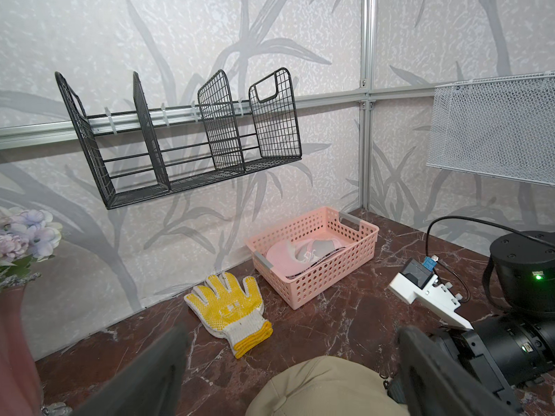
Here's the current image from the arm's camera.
> In the photo, does the crown at 319,389 appear to the left of the hand? (yes/no)
No.
> depth of the crown at 319,389
Give it in centimetres. Number only.
25.2
> How much higher or lower than the tool line is the crown at 319,389, as seen by the wrist camera in centimetres? Number only. Count down as positive.
+19.0
